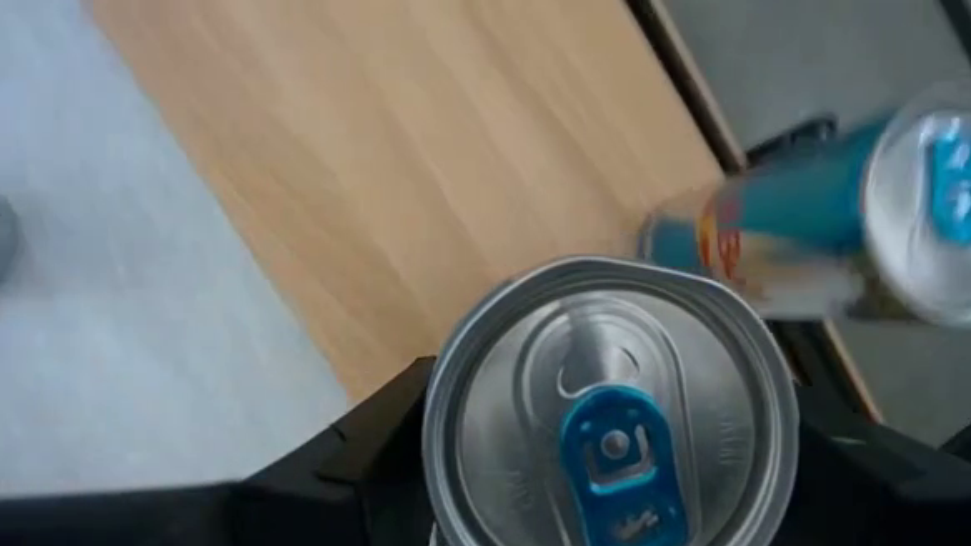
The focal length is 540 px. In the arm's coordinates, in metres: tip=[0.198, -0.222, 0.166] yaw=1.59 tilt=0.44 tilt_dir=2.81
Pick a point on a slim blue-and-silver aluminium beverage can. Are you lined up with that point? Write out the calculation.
Slim blue-and-silver aluminium beverage can: pixel (896, 223)
Spot straight below the gripper: (581, 390)
Gap right in the picture ≈ 0.069 m
Gap up in the picture ≈ 0.036 m
Picture right, in the arm's axes = (cos(yaw), sin(yaw)) = (cos(1.59), sin(1.59)) = (-0.019, 1.000)
Picture up, in the arm's axes = (-sin(yaw), cos(yaw)) = (-1.000, -0.019)
Move = gap right * picture right + gap up * picture up = 0.069 * (-0.019, 1.000) + 0.036 * (-1.000, -0.019) = (-0.037, 0.068) m
Target = tip + move = (0.198, -0.222) + (-0.037, 0.068) = (0.161, -0.154) m
Distance to move = sqrt((-0.037)^2 + 0.068^2) = 0.077 m
Lined up (within 0.02 m)? 0.077 >= 0.02, so no
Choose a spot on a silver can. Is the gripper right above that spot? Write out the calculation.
Silver can: pixel (612, 416)
Spot straight below the gripper: (581, 390)
Gap right in the picture ≈ -0.006 m (measured parallel to the ground, though from here the point appears right of the landing spot)
Gap up in the picture ≈ 0.001 m
Picture right, in the arm's axes = (cos(yaw), sin(yaw)) = (cos(1.59), sin(1.59)) = (-0.019, 1.000)
Picture up, in the arm's axes = (-sin(yaw), cos(yaw)) = (-1.000, -0.019)
Move = gap right * picture right + gap up * picture up = -0.006 * (-0.019, 1.000) + 0.001 * (-1.000, -0.019) = (-0.001, -0.006) m
Target = tip + move = (0.198, -0.222) + (-0.001, -0.006) = (0.197, -0.228) m
Distance to move = sqrt((-0.001)^2 + (-0.006)^2) = 0.006 m
Lined up (within 0.02 m)? 0.006 < 0.02, so yes
